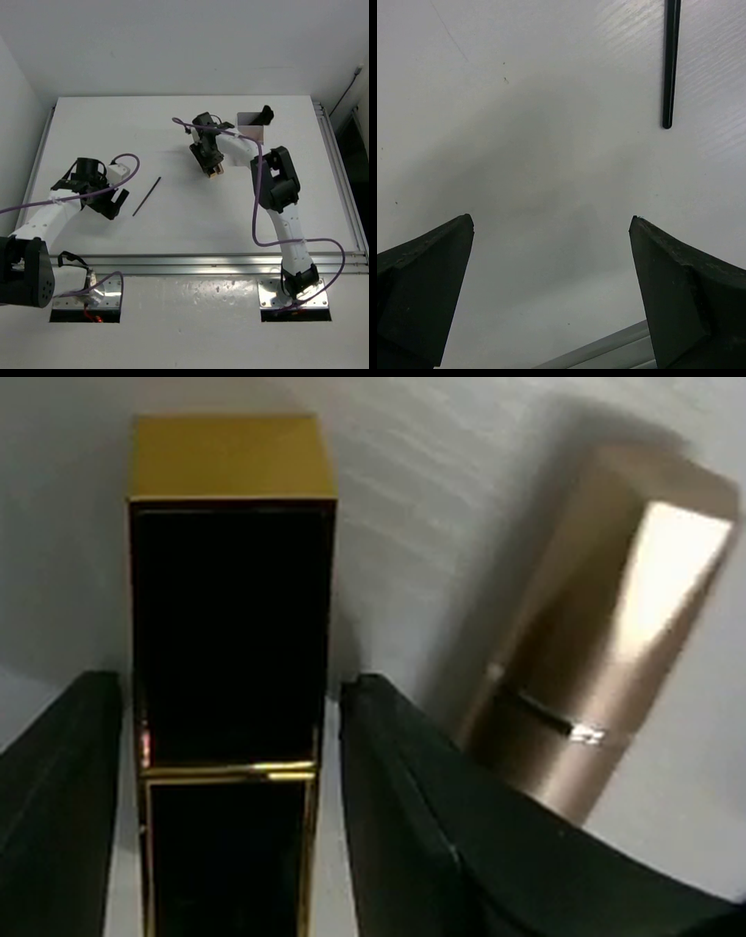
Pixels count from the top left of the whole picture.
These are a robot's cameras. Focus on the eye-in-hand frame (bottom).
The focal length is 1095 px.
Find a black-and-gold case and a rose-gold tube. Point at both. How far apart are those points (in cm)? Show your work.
Black-and-gold case: pixel (228, 589), depth ≈ 12.1 cm
Rose-gold tube: pixel (603, 631), depth ≈ 12.6 cm
Offset in the image plane ≈ 4.4 cm
Depth offset = 12.6 - 12.1 = 0.5 cm
Total distance = √(offset in the image plane² + depth offset²) = √(4.4² + 0.5²) = 4.4 cm
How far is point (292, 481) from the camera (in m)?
0.119
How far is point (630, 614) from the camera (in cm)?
12.5
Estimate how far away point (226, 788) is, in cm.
13.4
